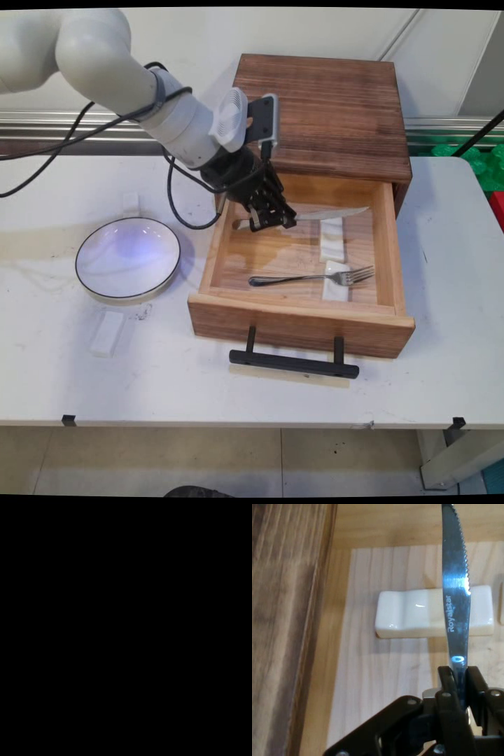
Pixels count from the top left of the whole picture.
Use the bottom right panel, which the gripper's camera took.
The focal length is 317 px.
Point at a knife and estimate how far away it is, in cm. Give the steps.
Position in the image: (456, 604)
Endpoints: (443, 605), (469, 604)
Size in pixels = √((469 − 443)² + (605 − 604)²) = 26 px
Physical size ≈ 1.5 cm
Distance = focal length × physical size / size in pixels = 317 × 1.5 / 26 = 18.3 cm
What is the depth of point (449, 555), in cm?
17.3
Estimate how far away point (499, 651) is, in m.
0.277
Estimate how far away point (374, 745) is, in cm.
10.4
